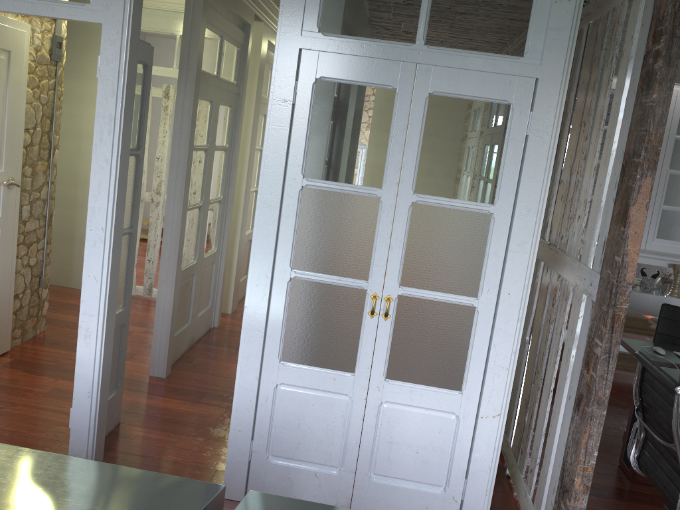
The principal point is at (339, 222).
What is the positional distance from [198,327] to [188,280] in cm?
58

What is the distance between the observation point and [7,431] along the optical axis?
3217mm

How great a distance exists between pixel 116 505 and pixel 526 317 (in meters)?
2.62

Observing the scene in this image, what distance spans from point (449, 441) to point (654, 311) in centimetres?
328

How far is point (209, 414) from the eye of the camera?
3.72 m

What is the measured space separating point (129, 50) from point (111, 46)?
0.07 metres

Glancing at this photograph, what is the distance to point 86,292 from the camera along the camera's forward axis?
283 centimetres

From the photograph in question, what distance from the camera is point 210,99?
4.35 meters

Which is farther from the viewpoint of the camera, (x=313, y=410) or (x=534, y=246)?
(x=313, y=410)

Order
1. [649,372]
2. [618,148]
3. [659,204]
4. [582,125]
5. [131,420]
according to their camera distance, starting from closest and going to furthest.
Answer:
[618,148] < [649,372] < [582,125] < [131,420] < [659,204]

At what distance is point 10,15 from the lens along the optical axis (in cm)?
376

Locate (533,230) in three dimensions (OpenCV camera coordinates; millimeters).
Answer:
(851, 38, 2586)

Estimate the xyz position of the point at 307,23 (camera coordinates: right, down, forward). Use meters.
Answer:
(-0.14, -0.87, 2.58)

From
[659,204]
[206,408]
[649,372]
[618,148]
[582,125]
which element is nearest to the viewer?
[618,148]

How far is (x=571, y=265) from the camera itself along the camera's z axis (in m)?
2.88

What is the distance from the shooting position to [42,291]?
4.58 metres

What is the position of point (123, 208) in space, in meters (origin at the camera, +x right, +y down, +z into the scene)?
(-1.06, -0.07, 2.88)

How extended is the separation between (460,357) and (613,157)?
1127 millimetres

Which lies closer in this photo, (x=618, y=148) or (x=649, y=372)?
(x=618, y=148)

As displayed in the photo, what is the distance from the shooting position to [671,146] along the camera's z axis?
5.28m

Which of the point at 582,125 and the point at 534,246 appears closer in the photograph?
the point at 534,246

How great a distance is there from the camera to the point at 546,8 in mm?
2479

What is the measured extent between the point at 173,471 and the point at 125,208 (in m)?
1.40
